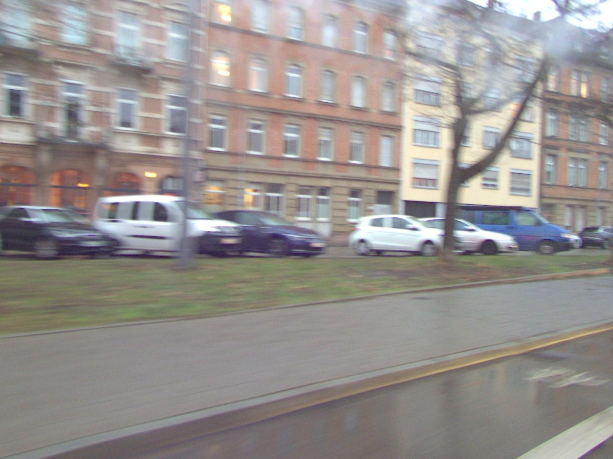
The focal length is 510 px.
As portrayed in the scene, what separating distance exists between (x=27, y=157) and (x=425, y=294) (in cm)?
2010

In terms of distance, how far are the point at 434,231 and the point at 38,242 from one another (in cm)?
1237

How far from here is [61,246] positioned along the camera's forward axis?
40.7 feet

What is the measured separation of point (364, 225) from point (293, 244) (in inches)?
218

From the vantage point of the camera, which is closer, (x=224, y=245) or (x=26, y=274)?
(x=26, y=274)

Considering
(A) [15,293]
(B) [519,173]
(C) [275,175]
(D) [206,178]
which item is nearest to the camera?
(A) [15,293]

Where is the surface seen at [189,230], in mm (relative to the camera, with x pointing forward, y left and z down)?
(13199, 3079, 26)

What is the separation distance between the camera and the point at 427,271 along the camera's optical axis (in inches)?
513

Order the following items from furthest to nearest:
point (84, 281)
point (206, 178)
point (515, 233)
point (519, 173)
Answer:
point (519, 173) > point (206, 178) > point (515, 233) > point (84, 281)

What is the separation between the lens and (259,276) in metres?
10.4

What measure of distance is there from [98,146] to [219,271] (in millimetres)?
15698

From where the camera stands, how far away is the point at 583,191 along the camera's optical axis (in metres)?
44.1

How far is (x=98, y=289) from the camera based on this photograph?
8.09 metres

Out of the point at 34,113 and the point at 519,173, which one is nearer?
the point at 34,113

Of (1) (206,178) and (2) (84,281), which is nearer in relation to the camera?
(2) (84,281)

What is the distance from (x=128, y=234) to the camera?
1433cm

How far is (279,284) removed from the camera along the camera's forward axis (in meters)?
9.92

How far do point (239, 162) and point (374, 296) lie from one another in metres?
19.9

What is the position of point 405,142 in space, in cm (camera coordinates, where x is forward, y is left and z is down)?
(3437, -634, -548)

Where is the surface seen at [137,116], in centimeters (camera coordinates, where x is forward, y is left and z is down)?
(2523, 858, -556)

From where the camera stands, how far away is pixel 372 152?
33.0 m

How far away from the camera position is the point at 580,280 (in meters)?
13.9

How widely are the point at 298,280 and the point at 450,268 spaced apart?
16.1ft
